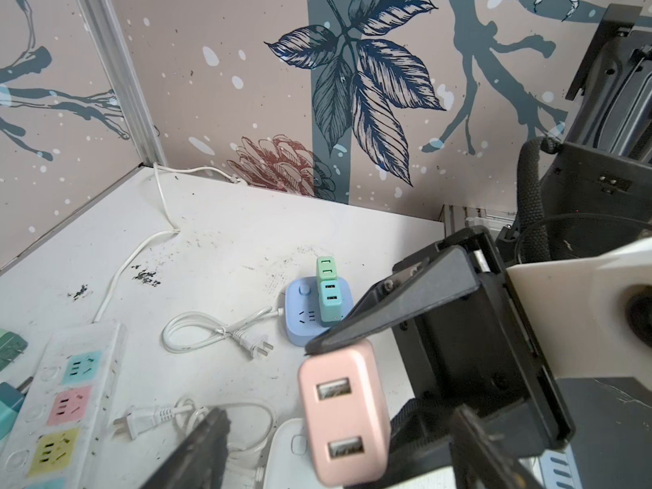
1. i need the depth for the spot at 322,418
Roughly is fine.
0.11 m
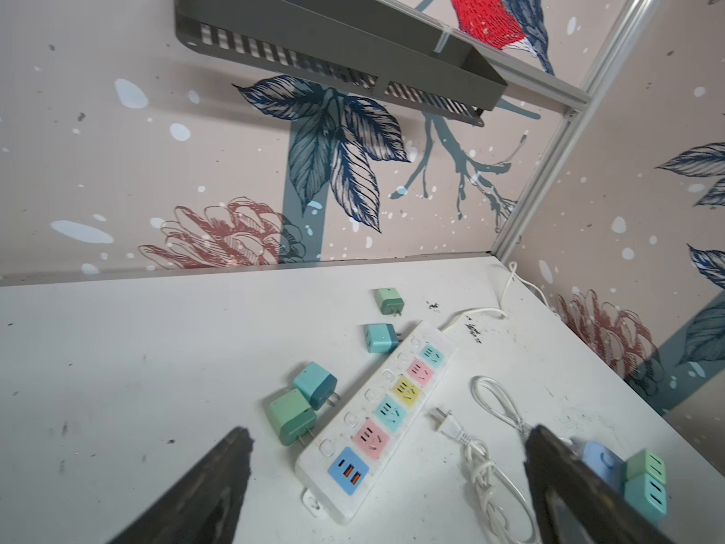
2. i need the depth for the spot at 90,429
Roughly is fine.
0.34 m
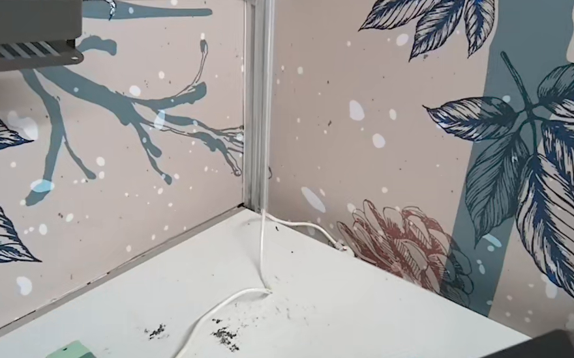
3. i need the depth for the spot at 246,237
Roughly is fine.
0.81 m
